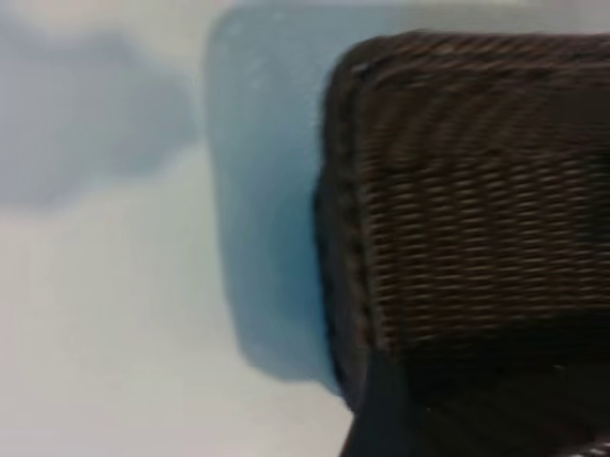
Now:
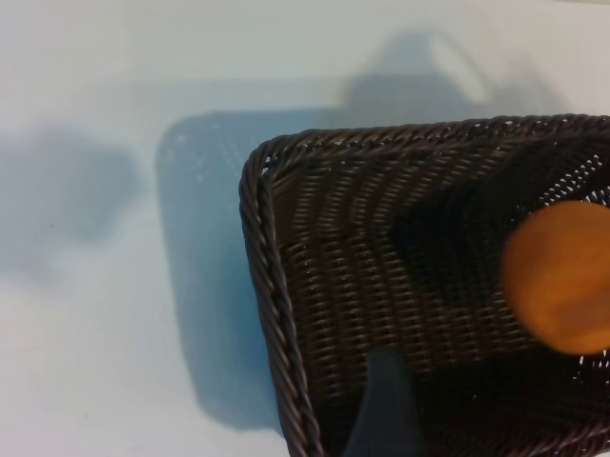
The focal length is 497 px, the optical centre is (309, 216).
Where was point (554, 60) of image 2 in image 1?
out of view
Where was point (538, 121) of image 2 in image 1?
out of view
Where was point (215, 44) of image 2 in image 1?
out of view
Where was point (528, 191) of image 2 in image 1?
out of view
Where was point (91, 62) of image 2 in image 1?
out of view
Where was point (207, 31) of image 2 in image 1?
out of view
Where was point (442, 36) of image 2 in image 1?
out of view
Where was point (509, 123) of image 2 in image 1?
out of view
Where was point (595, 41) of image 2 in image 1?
out of view
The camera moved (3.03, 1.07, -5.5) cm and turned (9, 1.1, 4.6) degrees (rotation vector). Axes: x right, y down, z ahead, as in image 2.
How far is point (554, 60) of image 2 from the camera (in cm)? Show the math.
In image 1: out of view, so can't triangulate
Depth ~ 39.5 cm
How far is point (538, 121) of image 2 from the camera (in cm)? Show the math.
In image 1: out of view, so can't triangulate
Depth ~ 27.5 cm
